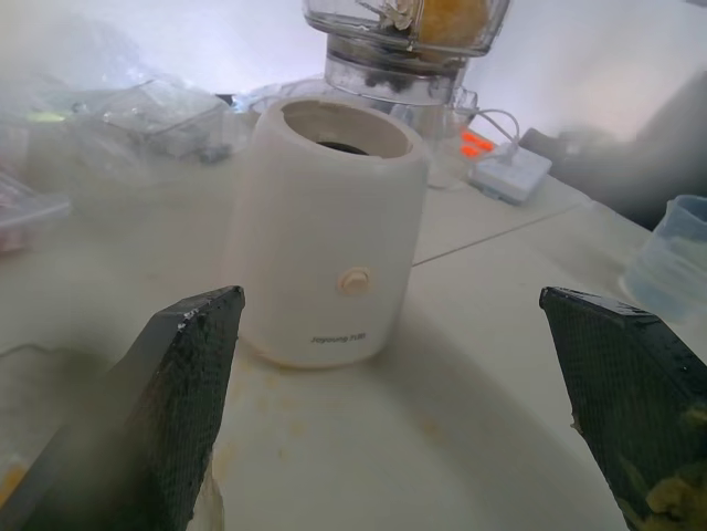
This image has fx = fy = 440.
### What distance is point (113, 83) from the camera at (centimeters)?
47.1 centimeters

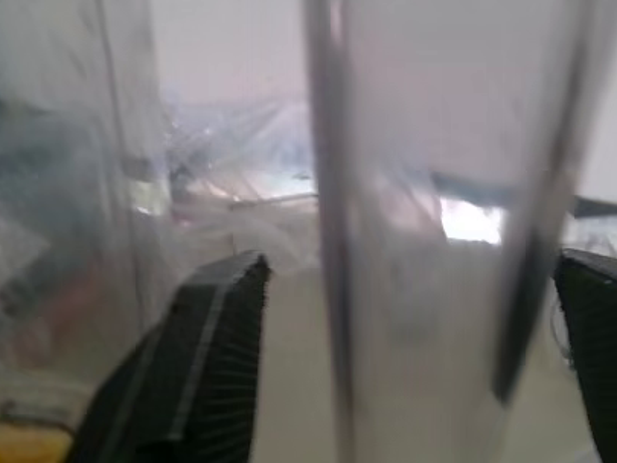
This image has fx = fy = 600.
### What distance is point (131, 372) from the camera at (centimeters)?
6.6 centimeters

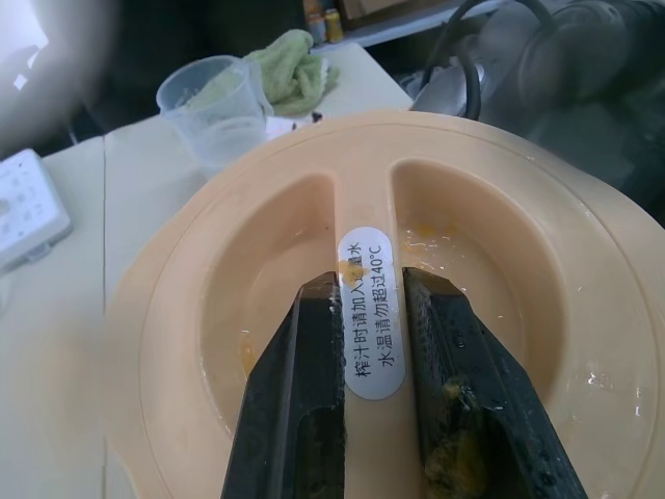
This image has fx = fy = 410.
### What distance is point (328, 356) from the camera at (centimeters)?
6.6 centimeters

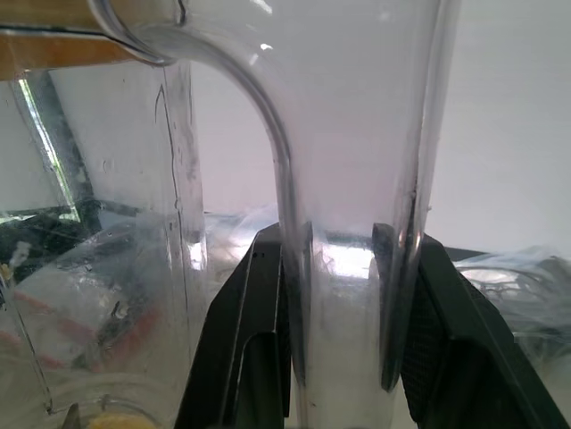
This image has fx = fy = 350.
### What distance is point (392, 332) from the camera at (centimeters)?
7.3 centimeters

